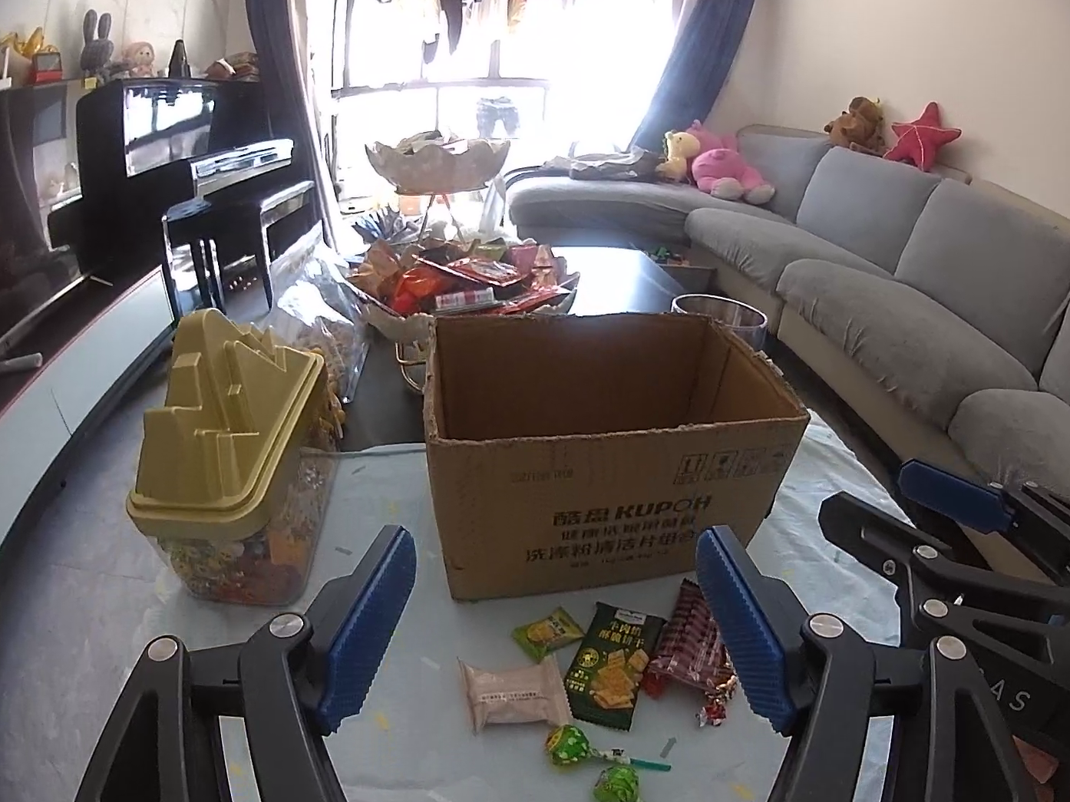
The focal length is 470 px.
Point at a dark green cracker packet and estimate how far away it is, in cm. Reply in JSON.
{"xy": [619, 644], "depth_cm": 28.0}
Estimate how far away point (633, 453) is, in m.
0.25
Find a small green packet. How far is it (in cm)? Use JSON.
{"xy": [559, 630], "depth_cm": 28.9}
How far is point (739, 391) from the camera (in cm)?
35.4
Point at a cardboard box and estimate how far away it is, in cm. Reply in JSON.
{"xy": [584, 446], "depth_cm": 24.2}
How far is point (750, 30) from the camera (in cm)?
205.3
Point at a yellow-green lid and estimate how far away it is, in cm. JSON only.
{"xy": [239, 408], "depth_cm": 27.0}
